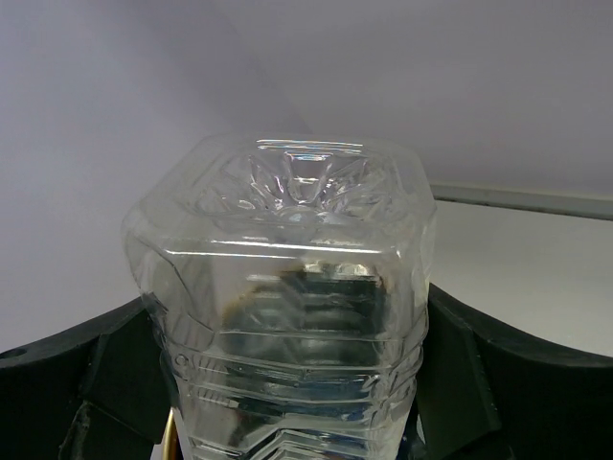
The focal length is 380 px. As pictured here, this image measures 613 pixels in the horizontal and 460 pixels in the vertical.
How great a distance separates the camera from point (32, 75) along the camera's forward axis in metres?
0.403

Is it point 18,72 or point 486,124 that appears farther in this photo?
point 486,124

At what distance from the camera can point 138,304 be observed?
112mm

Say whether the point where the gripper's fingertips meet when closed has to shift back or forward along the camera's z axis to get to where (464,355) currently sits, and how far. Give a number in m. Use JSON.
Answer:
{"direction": "back", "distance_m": 0.063}

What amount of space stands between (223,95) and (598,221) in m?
0.528

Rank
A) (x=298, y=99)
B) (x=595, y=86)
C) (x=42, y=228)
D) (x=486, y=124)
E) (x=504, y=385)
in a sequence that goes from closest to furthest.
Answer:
(x=504, y=385)
(x=595, y=86)
(x=42, y=228)
(x=486, y=124)
(x=298, y=99)

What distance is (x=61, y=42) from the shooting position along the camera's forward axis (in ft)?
1.362

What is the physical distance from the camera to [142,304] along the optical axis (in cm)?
11.0

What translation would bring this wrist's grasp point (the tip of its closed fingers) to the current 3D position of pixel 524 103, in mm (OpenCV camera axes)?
(249, -166, 274)

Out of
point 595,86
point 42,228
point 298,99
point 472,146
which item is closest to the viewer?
point 595,86

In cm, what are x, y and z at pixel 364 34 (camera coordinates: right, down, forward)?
(6.9, -24.5, 46.5)

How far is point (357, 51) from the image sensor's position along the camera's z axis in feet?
1.620

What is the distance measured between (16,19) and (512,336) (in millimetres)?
520

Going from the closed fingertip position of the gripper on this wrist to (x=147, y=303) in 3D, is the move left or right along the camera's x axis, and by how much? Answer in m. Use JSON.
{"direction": "left", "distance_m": 0.042}

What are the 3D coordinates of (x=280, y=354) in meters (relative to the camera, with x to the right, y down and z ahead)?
(-0.009, 0.037, 0.114)

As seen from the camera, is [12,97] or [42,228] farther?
[42,228]

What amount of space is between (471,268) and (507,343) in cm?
48.0

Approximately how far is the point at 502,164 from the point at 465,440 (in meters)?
0.515

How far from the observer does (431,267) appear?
21.58 inches

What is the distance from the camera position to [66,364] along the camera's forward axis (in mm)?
72

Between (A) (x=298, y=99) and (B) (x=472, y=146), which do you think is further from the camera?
(A) (x=298, y=99)

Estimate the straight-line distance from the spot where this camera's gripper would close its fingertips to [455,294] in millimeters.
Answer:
422

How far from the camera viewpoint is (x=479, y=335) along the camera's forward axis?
83 millimetres

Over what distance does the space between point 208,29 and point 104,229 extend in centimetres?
30.7

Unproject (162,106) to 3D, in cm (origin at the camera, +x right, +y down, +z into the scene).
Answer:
(-19.5, -16.8, 50.2)

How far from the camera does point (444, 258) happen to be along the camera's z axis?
0.552 m

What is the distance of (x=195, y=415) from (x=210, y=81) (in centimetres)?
51.2
